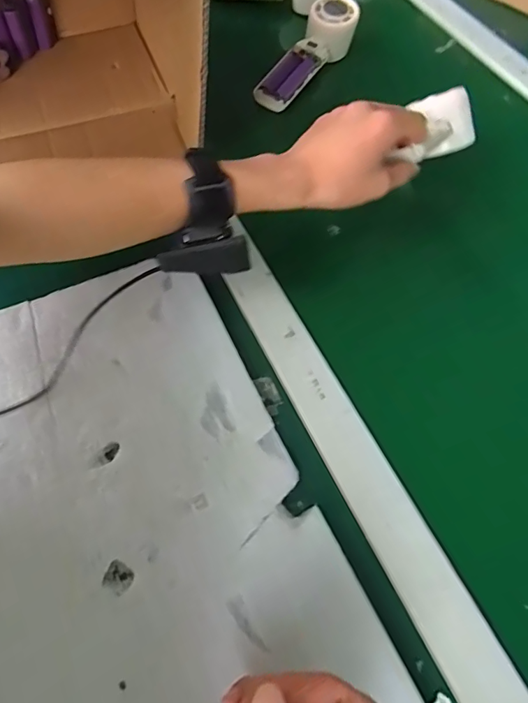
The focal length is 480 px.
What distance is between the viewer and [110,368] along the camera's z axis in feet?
1.188

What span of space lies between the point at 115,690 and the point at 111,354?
199 millimetres

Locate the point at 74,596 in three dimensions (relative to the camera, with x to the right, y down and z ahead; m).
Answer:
(-0.120, 0.146, 0.311)

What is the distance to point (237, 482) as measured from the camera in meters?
0.352

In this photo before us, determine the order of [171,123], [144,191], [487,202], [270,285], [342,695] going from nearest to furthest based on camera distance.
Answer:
[342,695] < [144,191] < [270,285] < [171,123] < [487,202]

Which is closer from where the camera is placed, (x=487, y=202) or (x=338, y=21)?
(x=338, y=21)

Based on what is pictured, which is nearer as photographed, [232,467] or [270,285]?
[232,467]

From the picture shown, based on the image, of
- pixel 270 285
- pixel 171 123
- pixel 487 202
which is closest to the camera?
pixel 270 285

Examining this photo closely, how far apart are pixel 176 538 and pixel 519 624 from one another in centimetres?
59.6

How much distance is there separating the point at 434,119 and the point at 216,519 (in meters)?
0.399

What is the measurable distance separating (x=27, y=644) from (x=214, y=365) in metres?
0.204

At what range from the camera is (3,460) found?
323 mm

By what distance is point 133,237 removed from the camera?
33.5 centimetres

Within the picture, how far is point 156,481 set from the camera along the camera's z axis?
1.128ft

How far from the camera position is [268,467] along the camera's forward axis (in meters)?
0.360

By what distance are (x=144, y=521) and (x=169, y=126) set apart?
40.4 cm

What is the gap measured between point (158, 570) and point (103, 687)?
0.063 metres

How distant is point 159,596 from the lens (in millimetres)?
322

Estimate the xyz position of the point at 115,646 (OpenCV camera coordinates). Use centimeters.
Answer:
(-9.1, 16.8, 30.6)

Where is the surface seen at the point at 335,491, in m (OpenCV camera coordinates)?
(0.045, 0.093, 0.373)

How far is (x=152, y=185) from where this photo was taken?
308mm

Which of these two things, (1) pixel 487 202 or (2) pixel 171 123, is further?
(1) pixel 487 202

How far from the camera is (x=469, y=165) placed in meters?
0.594
